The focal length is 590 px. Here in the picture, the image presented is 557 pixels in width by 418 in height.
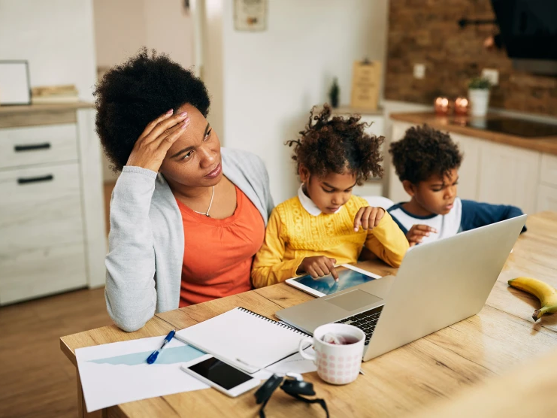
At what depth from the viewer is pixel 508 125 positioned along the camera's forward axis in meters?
3.56

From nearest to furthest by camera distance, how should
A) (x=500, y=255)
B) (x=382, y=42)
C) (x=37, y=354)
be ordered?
(x=500, y=255) → (x=37, y=354) → (x=382, y=42)

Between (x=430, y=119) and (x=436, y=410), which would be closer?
(x=436, y=410)

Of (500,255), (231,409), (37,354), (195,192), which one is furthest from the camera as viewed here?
(37,354)

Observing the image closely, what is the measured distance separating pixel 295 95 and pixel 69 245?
2133 millimetres

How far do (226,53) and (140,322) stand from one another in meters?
3.28

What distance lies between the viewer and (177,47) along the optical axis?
241 inches

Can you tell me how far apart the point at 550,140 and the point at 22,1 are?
2.90m

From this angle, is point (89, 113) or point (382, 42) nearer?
point (89, 113)

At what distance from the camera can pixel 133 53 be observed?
20.4 ft

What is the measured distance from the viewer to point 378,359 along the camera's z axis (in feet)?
3.65

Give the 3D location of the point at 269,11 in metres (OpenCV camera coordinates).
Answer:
(-0.07, -1.44, 4.34)

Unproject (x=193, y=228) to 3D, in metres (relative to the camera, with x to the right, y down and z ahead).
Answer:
(-0.22, 0.05, 1.56)

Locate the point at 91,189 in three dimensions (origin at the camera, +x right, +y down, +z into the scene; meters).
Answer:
(-1.04, -0.11, 3.31)

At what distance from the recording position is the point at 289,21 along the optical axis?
4441mm

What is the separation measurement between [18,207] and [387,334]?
255 centimetres

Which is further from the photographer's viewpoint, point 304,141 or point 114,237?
point 304,141

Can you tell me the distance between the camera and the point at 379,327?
1.07m

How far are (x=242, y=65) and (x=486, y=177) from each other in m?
1.94

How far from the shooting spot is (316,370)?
1068mm

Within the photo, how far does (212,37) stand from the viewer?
4.37 m

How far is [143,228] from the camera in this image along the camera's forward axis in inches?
52.7

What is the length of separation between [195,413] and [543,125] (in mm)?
3308
